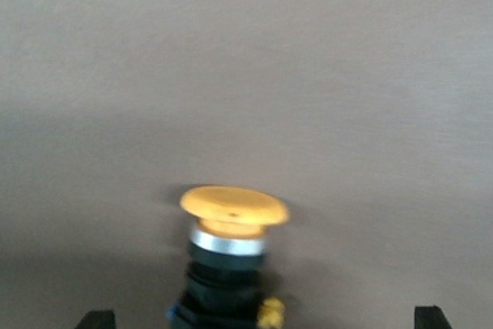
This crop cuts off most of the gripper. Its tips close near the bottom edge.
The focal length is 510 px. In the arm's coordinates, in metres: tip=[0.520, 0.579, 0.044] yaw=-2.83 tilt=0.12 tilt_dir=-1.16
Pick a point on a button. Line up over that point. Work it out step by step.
Button: at (222, 307)
Going straight down, the gripper lands at: (273, 275)
Gap right in the picture ~ -0.019 m
Gap up in the picture ~ -0.007 m
Picture right, in the arm's axes = (cos(yaw), sin(yaw)) = (cos(-2.83), sin(-2.83)) = (-0.952, -0.307)
Picture up, in the arm's axes = (-sin(yaw), cos(yaw)) = (0.307, -0.952)
Move = gap right * picture right + gap up * picture up = -0.019 * (-0.952, -0.307) + (-0.007) * (0.307, -0.952) = (0.016, 0.012) m
Goal = tip + move = (0.520, 0.579) + (0.016, 0.012) = (0.536, 0.591) m
Distance to move = sqrt(0.016**2 + 0.012**2) = 0.02000 m
Lined up before the move (within 0.02 m)? 0.02000 >= 0.02, so no
